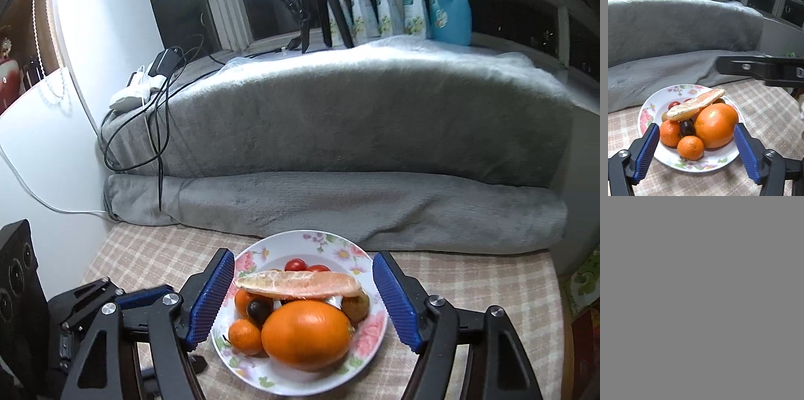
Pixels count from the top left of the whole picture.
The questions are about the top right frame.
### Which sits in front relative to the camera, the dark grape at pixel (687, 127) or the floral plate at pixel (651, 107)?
The dark grape is nearer.

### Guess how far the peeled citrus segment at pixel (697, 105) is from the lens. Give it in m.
That's 0.211 m.

